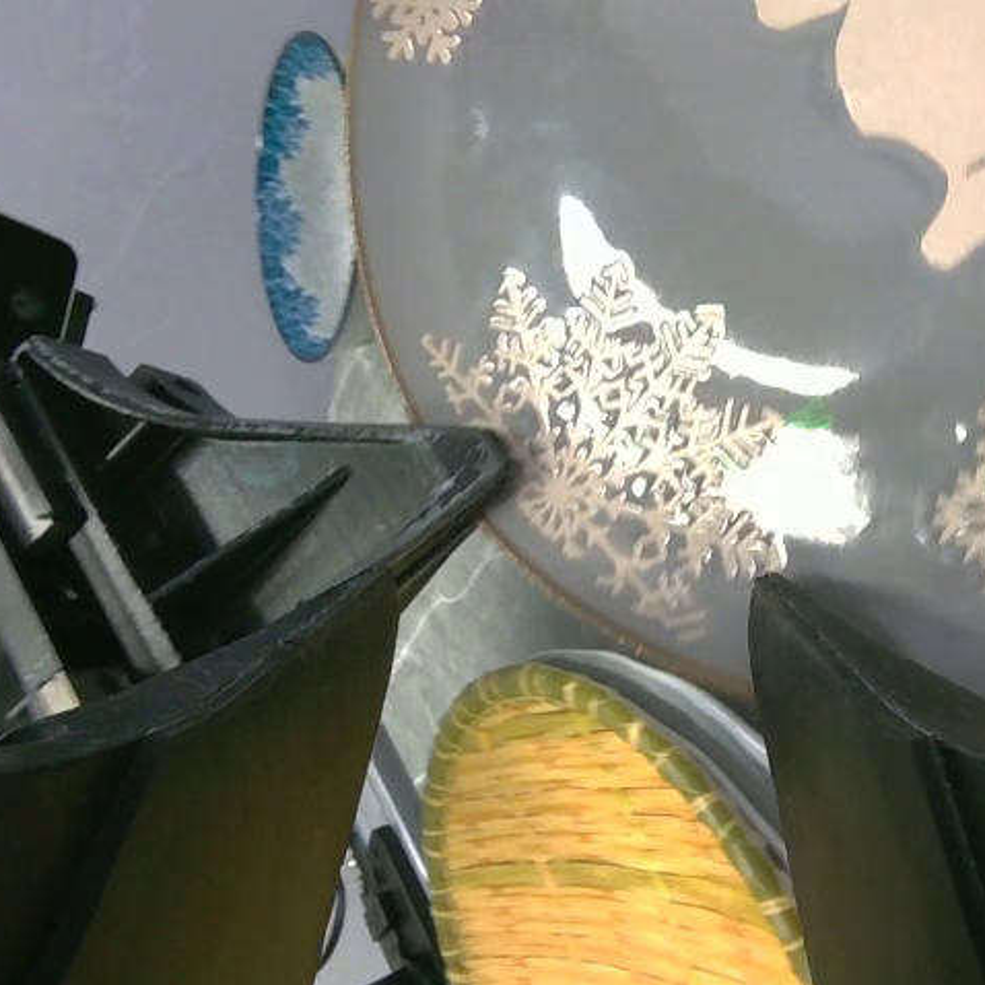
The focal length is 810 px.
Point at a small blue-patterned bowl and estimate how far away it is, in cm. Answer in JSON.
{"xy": [308, 246], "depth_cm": 35.3}
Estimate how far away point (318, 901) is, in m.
0.11
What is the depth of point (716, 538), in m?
0.15
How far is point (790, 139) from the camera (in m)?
0.13
